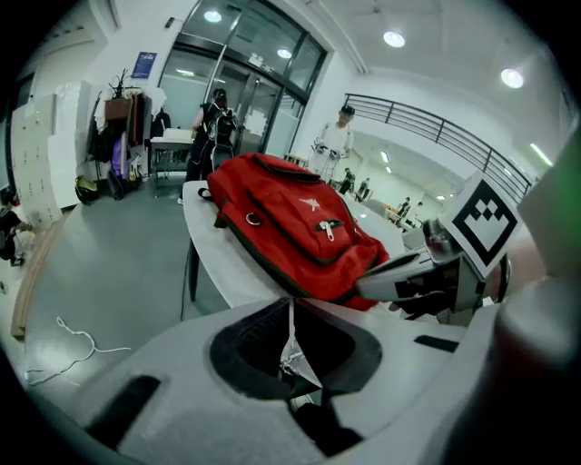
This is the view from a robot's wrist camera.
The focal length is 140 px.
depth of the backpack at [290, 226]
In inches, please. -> The depth is 9 in.
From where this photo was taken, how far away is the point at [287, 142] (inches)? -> It's 137 in away.
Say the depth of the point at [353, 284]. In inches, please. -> About 6 in.
